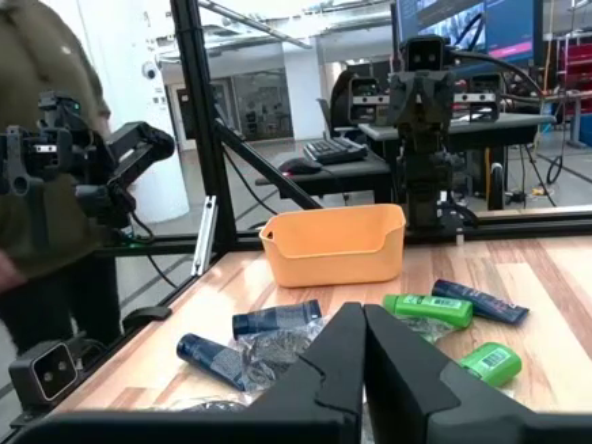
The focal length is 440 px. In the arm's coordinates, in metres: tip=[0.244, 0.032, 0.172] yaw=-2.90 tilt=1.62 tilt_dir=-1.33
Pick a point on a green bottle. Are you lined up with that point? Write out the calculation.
Green bottle: at (451, 311)
Spot straight below the gripper: below the picture
Error right in the picture ~ 0.106 m
Error up in the picture ~ 0.330 m
Picture right, in the arm's axes = (cos(yaw), sin(yaw)) = (cos(-2.90), sin(-2.90)) = (-0.971, -0.239)
Picture up, in the arm's axes = (-sin(yaw), cos(yaw)) = (0.239, -0.971)
Move = error right * picture right + error up * picture up = 0.106 * (-0.971, -0.239) + 0.330 * (0.239, -0.971) = (-0.024, -0.346) m
Goal = tip + move = (0.244, 0.032) + (-0.024, -0.346) = (0.220, -0.314) m
Length of the move = sqrt((-0.024)**2 + (-0.346)**2) = 0.347 m
Lined up (within 0.02 m)? 0.347 >= 0.02, so no
